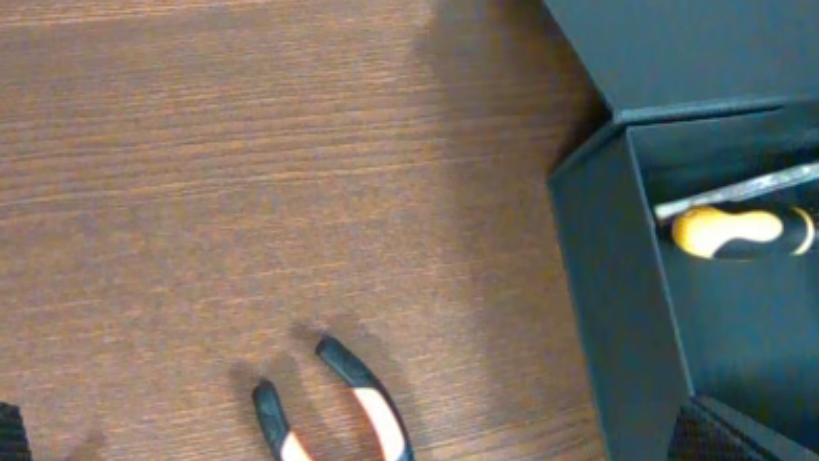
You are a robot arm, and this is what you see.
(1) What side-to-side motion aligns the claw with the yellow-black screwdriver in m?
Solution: Right: 0.180 metres.
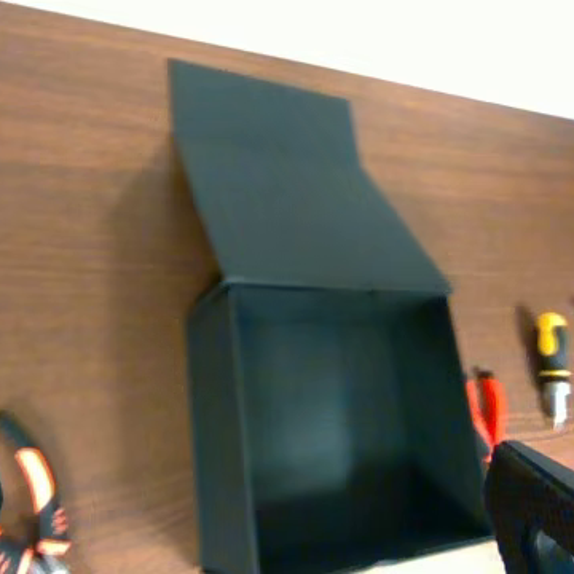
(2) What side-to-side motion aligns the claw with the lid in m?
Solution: Right: 0.046 metres.
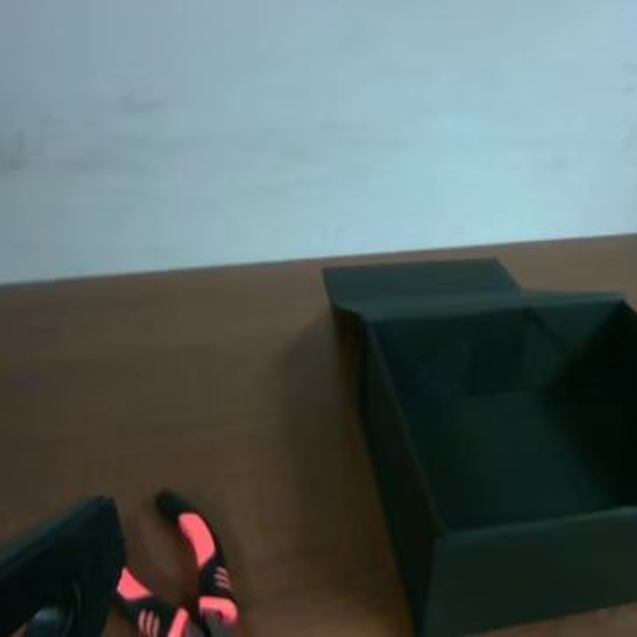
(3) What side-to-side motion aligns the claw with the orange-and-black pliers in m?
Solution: Left: 0.125 metres.
